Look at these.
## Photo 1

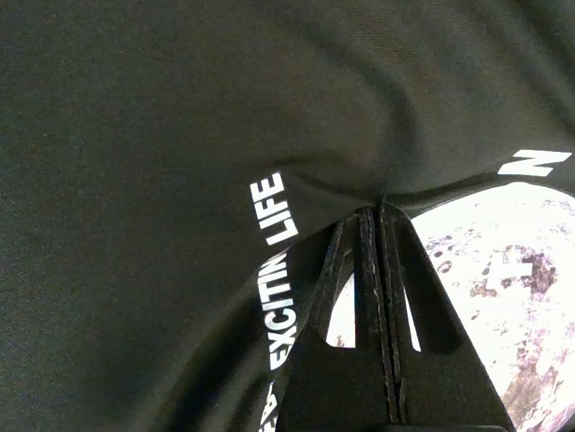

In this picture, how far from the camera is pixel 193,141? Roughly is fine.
Depth: 9 centimetres.
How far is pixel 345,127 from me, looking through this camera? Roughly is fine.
I'd estimate 10 centimetres.
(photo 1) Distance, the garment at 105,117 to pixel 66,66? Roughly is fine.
Roughly 1 centimetre in a straight line.
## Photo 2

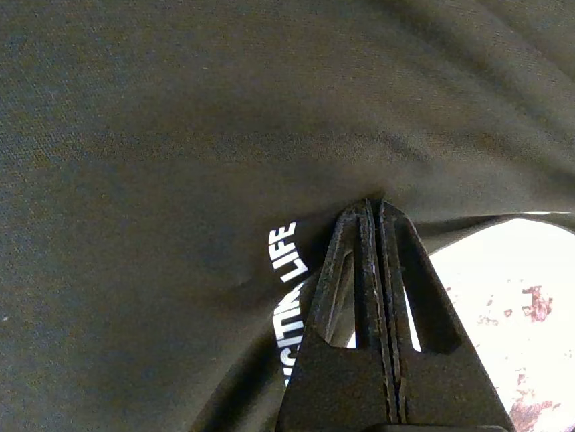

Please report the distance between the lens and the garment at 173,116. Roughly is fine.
It's 9 centimetres away.
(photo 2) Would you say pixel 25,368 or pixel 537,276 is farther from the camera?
Pixel 537,276 is further away.
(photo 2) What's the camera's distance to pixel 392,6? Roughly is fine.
It's about 10 centimetres away.
